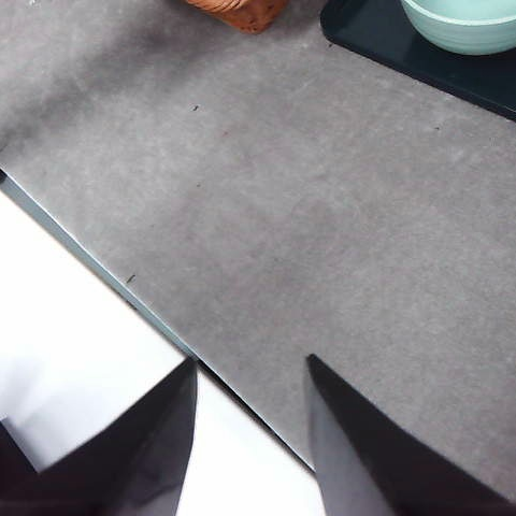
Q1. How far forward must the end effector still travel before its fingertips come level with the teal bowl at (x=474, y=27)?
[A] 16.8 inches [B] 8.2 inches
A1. B

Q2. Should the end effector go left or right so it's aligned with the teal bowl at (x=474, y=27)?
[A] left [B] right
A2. B

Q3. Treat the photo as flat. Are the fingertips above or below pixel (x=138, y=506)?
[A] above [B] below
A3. A

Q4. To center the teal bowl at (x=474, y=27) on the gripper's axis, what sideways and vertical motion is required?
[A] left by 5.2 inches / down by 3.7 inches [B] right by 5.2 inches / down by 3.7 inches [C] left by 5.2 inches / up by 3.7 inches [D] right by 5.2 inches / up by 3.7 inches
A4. D

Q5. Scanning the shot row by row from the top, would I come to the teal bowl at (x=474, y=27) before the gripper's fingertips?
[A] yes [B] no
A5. A

